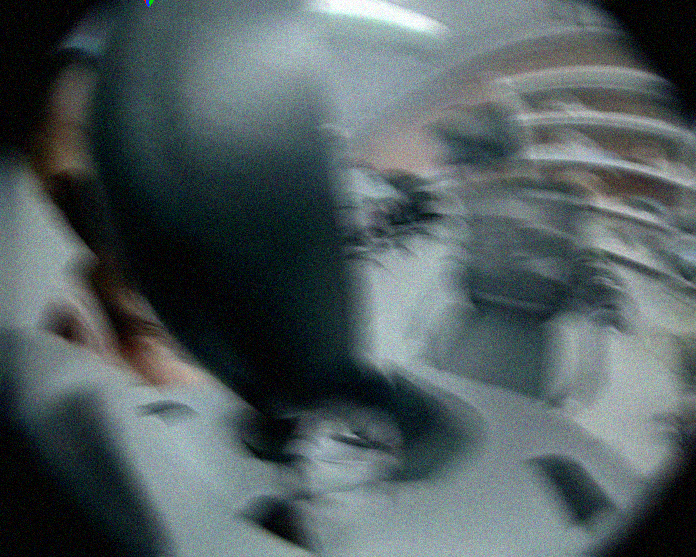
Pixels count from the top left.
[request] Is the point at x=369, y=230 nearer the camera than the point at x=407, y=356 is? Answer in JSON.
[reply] {"result": false}
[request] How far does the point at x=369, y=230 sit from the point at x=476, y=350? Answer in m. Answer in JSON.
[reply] {"result_m": 2.09}
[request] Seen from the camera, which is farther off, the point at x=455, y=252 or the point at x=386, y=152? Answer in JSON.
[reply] {"result": "point at x=386, y=152"}
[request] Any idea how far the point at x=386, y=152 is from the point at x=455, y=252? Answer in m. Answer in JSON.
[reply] {"result_m": 3.36}
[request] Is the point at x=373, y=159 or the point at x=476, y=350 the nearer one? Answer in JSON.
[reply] {"result": "point at x=476, y=350"}
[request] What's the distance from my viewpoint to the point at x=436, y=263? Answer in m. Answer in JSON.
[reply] {"result_m": 2.05}
